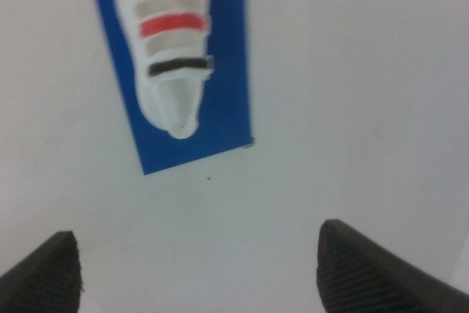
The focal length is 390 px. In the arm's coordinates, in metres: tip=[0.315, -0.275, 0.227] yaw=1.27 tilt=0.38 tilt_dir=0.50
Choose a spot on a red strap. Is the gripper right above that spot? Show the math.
Red strap: at (189, 21)
Spot straight below the gripper: (114, 39)
Gap right in the image ≈ 0.043 m
Gap up in the image ≈ 0.016 m
Image right, in the arm's axes = (cos(yaw), sin(yaw)) = (cos(1.27), sin(1.27)) = (0.296, 0.955)
Image up, in the arm's axes = (-sin(yaw), cos(yaw)) = (-0.955, 0.296)
Move = gap right × image right + gap up × image up = 0.043 × (0.296, 0.955) + 0.016 × (-0.955, 0.296) = (-0.003, 0.046) m
New position = tip + move = (0.315, -0.275) + (-0.003, 0.046) = (0.312, -0.229) m
Length of the move = √((-0.003)² + 0.046²) = 0.046 m
Lined up (within 0.02 m)? 0.046 ≥ 0.02, so no
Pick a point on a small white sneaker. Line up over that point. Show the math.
Small white sneaker: at (165, 24)
Spot straight below the gripper: (114, 39)
Gap right in the image ≈ 0.027 m
Gap up in the image ≈ 0.018 m
Image right, in the arm's axes = (cos(yaw), sin(yaw)) = (cos(1.27), sin(1.27)) = (0.296, 0.955)
Image up, in the arm's axes = (-sin(yaw), cos(yaw)) = (-0.955, 0.296)
Move = gap right × image right + gap up × image up = 0.027 × (0.296, 0.955) + 0.018 × (-0.955, 0.296) = (-0.009, 0.031) m
New position = tip + move = (0.315, -0.275) + (-0.009, 0.031) = (0.306, -0.244) m
Length of the move = √((-0.009)² + 0.031²) = 0.032 m
Lined up before moving (within 0.02 m)? 0.032 ≥ 0.02, so no
